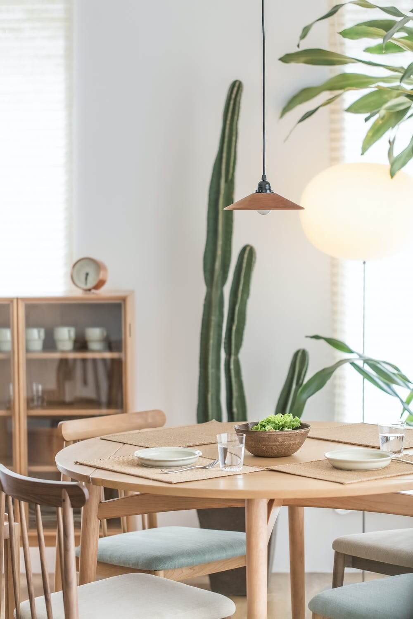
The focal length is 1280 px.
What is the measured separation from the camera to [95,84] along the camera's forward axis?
662cm

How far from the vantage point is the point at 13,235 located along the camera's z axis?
266 inches

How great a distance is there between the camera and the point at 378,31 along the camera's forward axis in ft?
18.0

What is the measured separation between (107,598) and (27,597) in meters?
2.52

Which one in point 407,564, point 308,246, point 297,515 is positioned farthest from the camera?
point 308,246

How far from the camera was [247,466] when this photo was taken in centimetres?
331

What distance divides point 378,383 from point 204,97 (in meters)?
1.90

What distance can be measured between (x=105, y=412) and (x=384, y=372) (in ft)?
4.60

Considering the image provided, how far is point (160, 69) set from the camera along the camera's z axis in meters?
6.57

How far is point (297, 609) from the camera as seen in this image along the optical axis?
4.50 m

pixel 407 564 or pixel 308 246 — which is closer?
pixel 407 564

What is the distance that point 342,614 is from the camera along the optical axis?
122 inches

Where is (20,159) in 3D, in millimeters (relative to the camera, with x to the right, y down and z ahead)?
(-984, -792, 6750)

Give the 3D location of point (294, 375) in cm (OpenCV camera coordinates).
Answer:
(40, 30, 584)

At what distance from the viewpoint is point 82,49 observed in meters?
6.61

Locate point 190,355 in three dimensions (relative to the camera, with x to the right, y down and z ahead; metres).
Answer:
(-0.08, 0.23, 6.57)

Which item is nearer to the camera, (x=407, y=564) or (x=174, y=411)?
(x=407, y=564)

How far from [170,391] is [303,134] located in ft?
4.84

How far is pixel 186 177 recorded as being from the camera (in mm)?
6564

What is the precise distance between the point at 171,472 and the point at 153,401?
11.3 feet

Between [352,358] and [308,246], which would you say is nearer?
[352,358]

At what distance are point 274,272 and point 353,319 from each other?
0.47m

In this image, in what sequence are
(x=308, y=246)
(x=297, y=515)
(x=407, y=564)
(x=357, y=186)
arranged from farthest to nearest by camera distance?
(x=308, y=246), (x=357, y=186), (x=297, y=515), (x=407, y=564)
